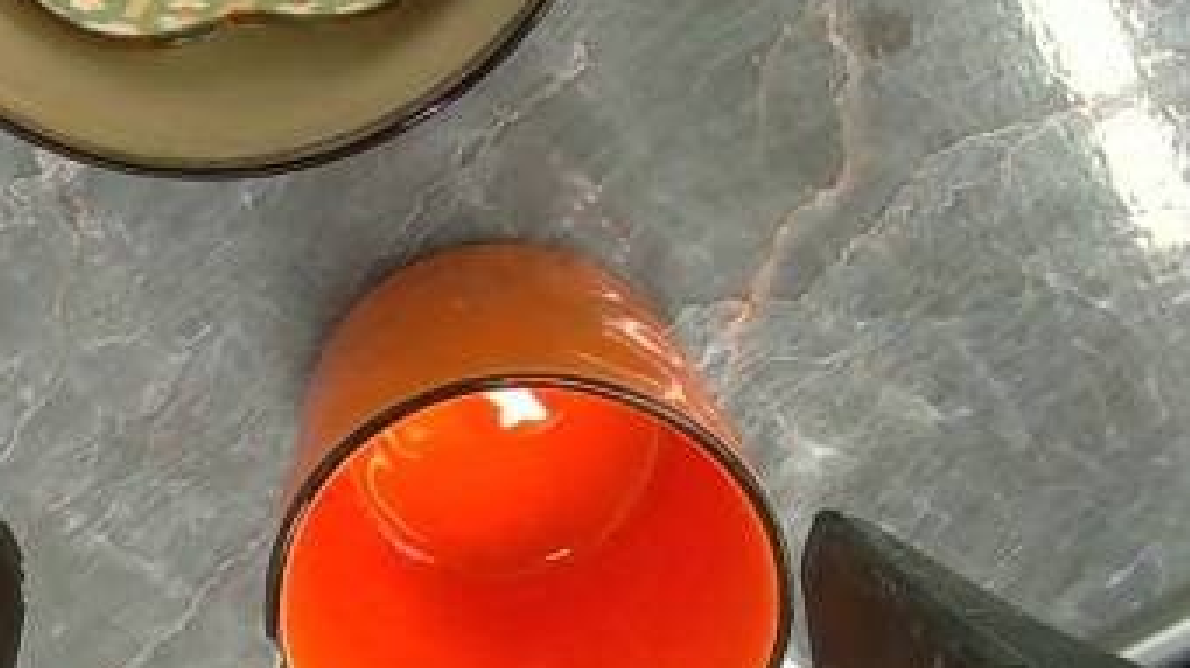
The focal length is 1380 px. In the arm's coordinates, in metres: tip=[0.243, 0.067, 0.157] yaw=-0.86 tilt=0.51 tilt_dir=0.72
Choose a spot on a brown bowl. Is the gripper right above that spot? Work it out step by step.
Brown bowl: pixel (260, 96)
Where the gripper would land: (424, 214)
Error right in the picture ≈ -0.025 m
Error up in the picture ≈ 0.035 m
Picture right, in the arm's axes = (cos(yaw), sin(yaw)) = (cos(-0.86), sin(-0.86)) = (0.652, -0.758)
Picture up, in the arm's axes = (-sin(yaw), cos(yaw)) = (0.758, 0.652)
Move = error right × picture right + error up × picture up = -0.025 × (0.652, -0.758) + 0.035 × (0.758, 0.652) = (0.010, 0.042) m
New position = tip + move = (0.243, 0.067) + (0.010, 0.042) = (0.253, 0.109) m
Length of the move = √(0.010² + 0.042²) = 0.043 m
Lined up (within 0.02 m)? 0.043 ≥ 0.02, so no
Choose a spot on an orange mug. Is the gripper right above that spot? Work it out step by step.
Orange mug: pixel (526, 578)
Where the gripper would land: (424, 214)
Error right in the picture ≈ 0.023 m
Error up in the picture ≈ -0.081 m
Picture right, in the arm's axes = (cos(yaw), sin(yaw)) = (cos(-0.86), sin(-0.86)) = (0.652, -0.758)
Picture up, in the arm's axes = (-sin(yaw), cos(yaw)) = (0.758, 0.652)
Move = error right × picture right + error up × picture up = 0.023 × (0.652, -0.758) + (-0.081) × (0.758, 0.652) = (-0.046, -0.070) m
New position = tip + move = (0.243, 0.067) + (-0.046, -0.070) = (0.197, -0.003) m
Length of the move = √((-0.046)² + (-0.070)²) = 0.084 m
Lined up (within 0.02 m)? 0.084 ≥ 0.02, so no
